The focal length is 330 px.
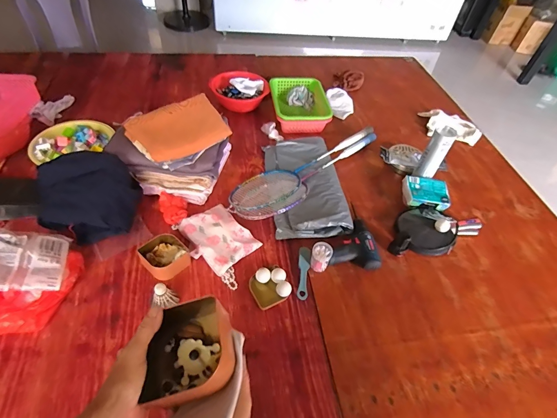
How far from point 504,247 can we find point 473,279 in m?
0.203

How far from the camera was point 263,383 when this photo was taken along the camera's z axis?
711mm

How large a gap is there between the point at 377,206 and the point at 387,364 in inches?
19.27

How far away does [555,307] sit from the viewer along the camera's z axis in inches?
35.45

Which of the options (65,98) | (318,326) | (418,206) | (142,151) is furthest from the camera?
(65,98)

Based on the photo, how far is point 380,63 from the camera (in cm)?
177.5

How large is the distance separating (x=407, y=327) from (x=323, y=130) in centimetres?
82.1

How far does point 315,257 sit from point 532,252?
2.268ft

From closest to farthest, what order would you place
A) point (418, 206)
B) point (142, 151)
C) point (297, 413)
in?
point (297, 413) → point (142, 151) → point (418, 206)

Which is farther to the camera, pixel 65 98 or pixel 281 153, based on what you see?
pixel 65 98

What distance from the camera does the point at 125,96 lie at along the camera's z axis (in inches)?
55.00

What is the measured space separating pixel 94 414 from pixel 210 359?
5.05 inches

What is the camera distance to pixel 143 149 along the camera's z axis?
3.103ft

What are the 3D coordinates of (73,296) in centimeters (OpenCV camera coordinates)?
(-50.3, 21.6, 80.9)

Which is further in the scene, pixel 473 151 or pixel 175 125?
pixel 473 151

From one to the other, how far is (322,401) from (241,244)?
0.426m

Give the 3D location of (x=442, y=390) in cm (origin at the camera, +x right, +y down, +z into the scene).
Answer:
(36.9, 40.9, 74.2)

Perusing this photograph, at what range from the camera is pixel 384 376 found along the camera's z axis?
75.4cm

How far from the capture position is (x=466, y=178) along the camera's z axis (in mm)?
1208

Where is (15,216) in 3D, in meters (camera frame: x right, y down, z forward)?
(-0.748, 0.023, 0.939)

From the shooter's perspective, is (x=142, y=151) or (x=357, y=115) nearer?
(x=142, y=151)

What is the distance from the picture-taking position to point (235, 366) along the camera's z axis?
399 millimetres

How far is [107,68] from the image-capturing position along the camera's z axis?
4.994 feet
